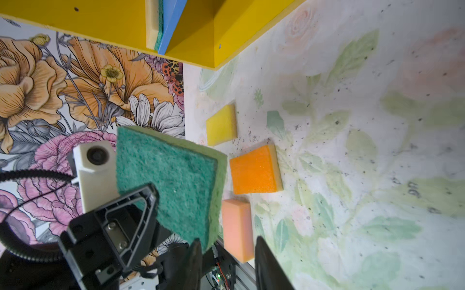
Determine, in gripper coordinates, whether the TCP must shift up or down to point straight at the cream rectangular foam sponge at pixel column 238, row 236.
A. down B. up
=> A. down
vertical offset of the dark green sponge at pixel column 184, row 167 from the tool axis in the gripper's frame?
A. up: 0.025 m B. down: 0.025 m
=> A. up: 0.025 m
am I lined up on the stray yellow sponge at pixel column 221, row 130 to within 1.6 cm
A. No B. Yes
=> A. No
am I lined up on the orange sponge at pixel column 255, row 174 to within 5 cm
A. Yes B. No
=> B. No
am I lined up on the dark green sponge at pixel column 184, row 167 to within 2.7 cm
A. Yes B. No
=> B. No
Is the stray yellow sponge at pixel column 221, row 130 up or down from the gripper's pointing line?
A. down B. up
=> A. down
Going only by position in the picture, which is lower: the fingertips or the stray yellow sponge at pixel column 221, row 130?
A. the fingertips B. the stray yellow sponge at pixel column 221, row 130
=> A. the fingertips
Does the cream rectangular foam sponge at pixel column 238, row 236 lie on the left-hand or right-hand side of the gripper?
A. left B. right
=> B. right
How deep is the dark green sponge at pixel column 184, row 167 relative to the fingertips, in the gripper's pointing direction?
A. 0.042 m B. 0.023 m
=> A. 0.042 m
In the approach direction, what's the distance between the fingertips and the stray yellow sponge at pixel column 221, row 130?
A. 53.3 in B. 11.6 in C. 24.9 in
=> B. 11.6 in
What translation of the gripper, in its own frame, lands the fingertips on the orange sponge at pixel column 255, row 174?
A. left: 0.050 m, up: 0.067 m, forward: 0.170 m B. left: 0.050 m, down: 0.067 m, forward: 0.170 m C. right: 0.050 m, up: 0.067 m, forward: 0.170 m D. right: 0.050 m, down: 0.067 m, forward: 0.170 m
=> D. right: 0.050 m, down: 0.067 m, forward: 0.170 m
